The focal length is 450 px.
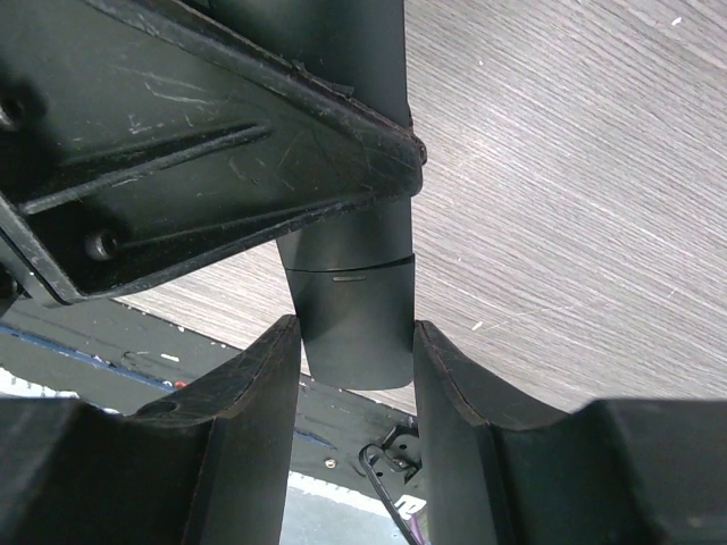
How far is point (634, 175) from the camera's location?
0.24 meters

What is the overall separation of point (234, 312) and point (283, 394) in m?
0.21

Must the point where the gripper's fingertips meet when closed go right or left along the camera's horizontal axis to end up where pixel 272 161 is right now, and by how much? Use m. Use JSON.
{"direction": "left", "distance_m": 0.017}

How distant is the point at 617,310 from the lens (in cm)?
29.2

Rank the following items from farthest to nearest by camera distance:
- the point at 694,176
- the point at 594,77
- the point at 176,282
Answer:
the point at 176,282 → the point at 694,176 → the point at 594,77

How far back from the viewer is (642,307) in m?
0.29

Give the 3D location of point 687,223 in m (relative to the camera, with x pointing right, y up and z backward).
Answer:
(0.190, 0.029, -0.259)

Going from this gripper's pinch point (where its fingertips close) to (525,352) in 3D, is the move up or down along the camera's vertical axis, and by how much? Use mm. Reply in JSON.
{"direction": "down", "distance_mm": 39}

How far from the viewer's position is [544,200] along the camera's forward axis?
0.832 ft

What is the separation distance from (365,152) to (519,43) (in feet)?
0.53

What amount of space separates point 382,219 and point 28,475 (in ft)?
0.32

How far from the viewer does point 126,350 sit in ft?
1.05

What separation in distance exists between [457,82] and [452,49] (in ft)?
0.05

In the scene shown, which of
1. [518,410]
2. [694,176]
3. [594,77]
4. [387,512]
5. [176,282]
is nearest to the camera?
[518,410]

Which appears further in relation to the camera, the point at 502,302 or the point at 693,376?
the point at 693,376

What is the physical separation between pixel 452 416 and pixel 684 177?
0.815 ft

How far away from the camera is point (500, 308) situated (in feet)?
0.96

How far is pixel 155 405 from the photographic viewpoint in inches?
2.84

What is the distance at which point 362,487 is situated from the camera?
1.284 feet

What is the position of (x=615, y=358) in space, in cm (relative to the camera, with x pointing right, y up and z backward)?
(17.7, -6.1, -31.2)

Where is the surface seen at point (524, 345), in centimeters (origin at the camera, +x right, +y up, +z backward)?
(11.1, -5.1, -30.9)

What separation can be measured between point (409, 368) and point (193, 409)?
0.315ft

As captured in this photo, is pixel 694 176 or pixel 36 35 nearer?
pixel 36 35

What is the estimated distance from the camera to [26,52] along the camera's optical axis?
0.253 feet

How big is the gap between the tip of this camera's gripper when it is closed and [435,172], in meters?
0.13

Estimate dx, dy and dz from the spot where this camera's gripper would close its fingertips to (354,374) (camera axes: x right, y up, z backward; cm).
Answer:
(-0.1, -1.7, -0.3)

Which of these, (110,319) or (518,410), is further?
(110,319)
